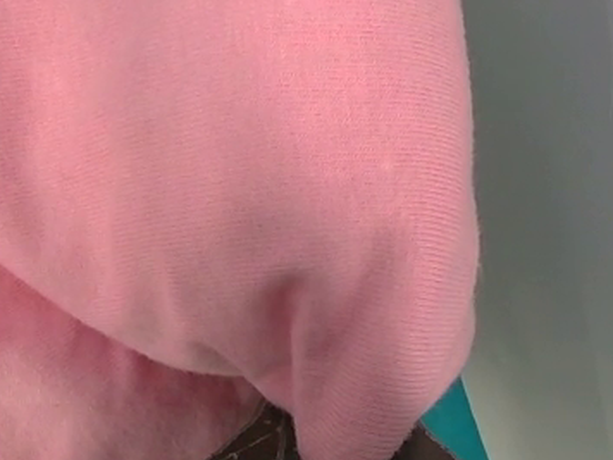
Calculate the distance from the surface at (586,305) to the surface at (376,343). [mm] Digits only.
134
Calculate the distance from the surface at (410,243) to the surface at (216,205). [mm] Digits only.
42
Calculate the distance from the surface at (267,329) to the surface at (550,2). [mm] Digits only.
145
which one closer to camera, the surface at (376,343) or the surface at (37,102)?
surface at (376,343)
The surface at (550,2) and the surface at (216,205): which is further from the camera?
surface at (550,2)
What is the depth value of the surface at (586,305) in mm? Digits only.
211
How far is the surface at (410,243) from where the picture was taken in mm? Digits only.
106
